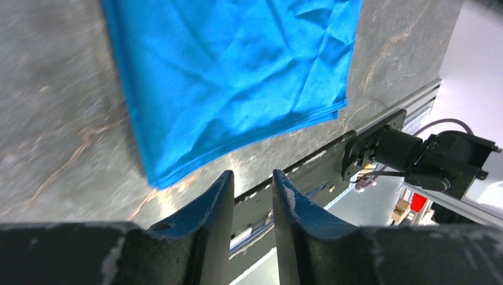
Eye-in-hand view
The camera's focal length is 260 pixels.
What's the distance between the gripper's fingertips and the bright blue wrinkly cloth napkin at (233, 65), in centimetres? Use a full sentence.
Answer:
Measured at the fingertips, my distance to the bright blue wrinkly cloth napkin at (233, 65) is 8.7 cm.
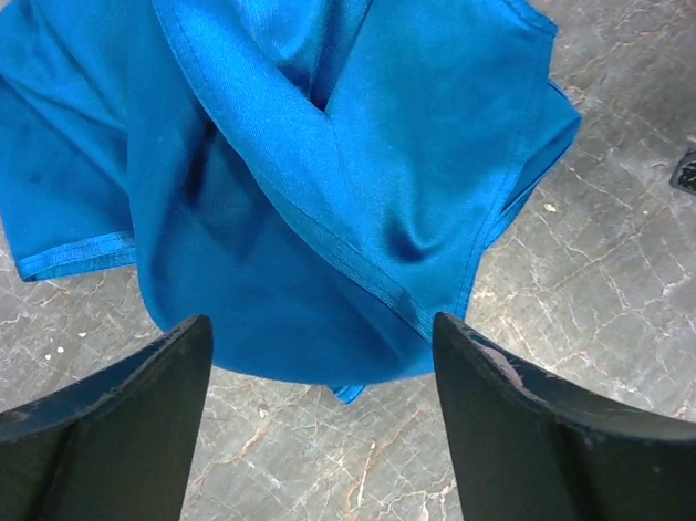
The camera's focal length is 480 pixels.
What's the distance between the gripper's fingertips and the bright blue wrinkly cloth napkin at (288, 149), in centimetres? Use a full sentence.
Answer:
Measured at the fingertips, my distance to the bright blue wrinkly cloth napkin at (288, 149) is 5.8 cm.
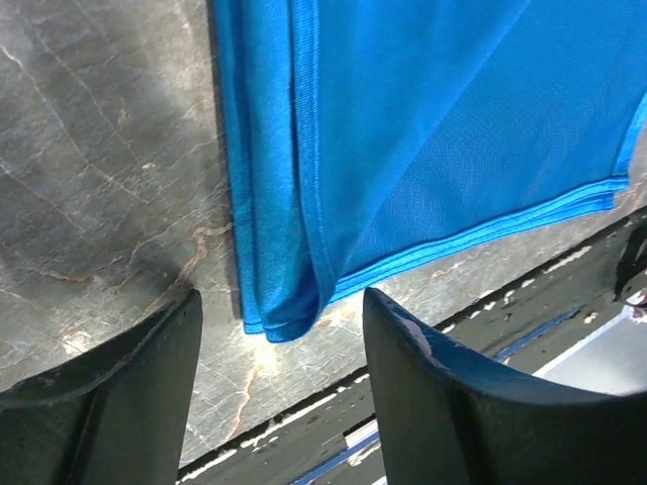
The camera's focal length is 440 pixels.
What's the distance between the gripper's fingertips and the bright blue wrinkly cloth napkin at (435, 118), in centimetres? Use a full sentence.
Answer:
Measured at the fingertips, my distance to the bright blue wrinkly cloth napkin at (435, 118) is 8.6 cm.
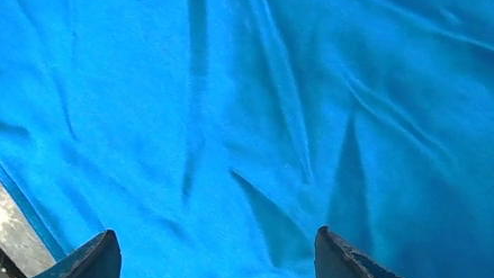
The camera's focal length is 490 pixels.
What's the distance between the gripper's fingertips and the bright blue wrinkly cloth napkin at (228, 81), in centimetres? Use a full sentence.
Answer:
Measured at the fingertips, my distance to the bright blue wrinkly cloth napkin at (228, 81) is 7.1 cm.
